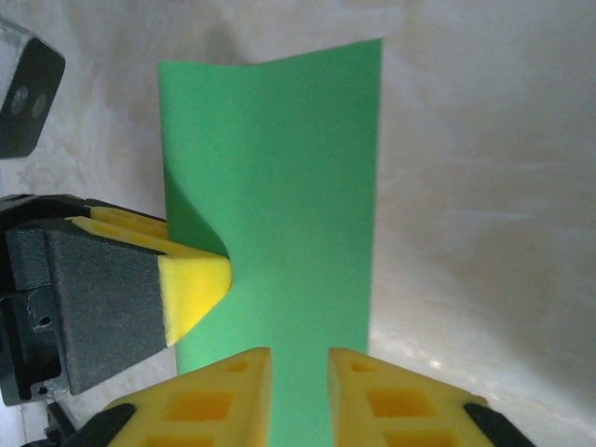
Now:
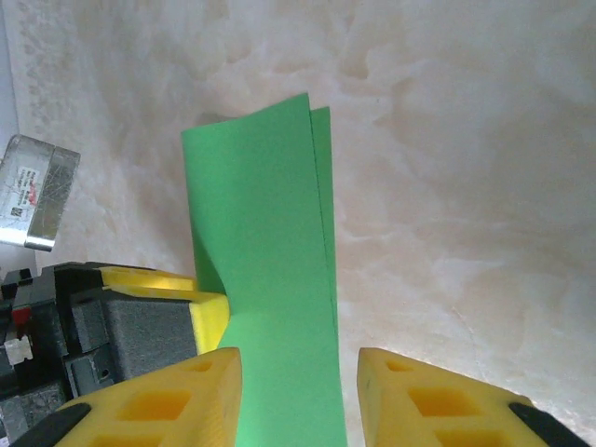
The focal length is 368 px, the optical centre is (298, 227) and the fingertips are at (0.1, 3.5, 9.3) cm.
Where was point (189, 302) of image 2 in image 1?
[160, 254]
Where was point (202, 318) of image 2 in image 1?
[176, 278]
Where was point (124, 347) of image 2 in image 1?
[63, 293]
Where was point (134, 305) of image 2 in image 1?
[81, 244]
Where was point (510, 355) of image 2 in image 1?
[529, 329]
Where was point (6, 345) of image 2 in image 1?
out of view
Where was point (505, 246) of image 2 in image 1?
[532, 194]
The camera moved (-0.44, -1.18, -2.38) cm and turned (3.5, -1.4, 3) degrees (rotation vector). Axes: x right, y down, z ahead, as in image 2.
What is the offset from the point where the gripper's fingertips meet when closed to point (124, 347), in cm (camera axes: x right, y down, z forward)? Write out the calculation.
Match in image 1: (63, 293)
Lens distortion: small
Without the rotation = (63, 293) rotated by (-3.5, 1.4, -3) degrees = (77, 327)
Parallax in x = 77 - 124 = -47 px
Pixels from centre = 77 - 298 = -221 px
Depth = (focal length * move right - pixels from centre * move ahead) / parallax = (368 * (-0.44) - (-221) * (-2.38)) / (-47) = (-161.92 - 525.98) / (-47) = -687.9 / (-47) = 14.6 cm
Right of the camera = (x - centre x) * depth / focal length = (124 - 298) * 14.6 / 368 = -6.9 cm
Down from the camera = (y - centre y) * depth / focal length = (347 - 227) * 14.6 / 368 = 4.8 cm
Offset = (right, down, depth) - fingertips = (-6.9, 4.8, 14.6) - (0.1, 3.5, 9.3) = (-7.0, 1.3, 5.3) cm
Between the fingers? no
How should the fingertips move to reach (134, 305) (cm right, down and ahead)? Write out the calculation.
Match in image 1: (81, 244)
Lens distortion: small
Without the rotation = (81, 244) rotated by (-3.5, 1.4, -3) degrees = (94, 277)
Parallax in x = 94 - 134 = -40 px
Pixels from centre = 94 - 298 = -204 px
Depth = (focal length * move right - pixels from centre * move ahead) / parallax = (368 * (-0.44) - (-204) * (-2.38)) / (-40) = (-161.92 - 485.52) / (-40) = -647.44 / (-40) = 16.2 cm
Right of the camera = (x - centre x) * depth / focal length = (134 - 298) * 16.2 / 368 = -7.2 cm
Down from the camera = (y - centre y) * depth / focal length = (305 - 227) * 16.2 / 368 = 3.4 cm
Offset = (right, down, depth) - fingertips = (-7.2, 3.4, 16.2) - (0.1, 3.5, 9.3) = (-7.3, -0.1, 6.9) cm
Between the fingers? no
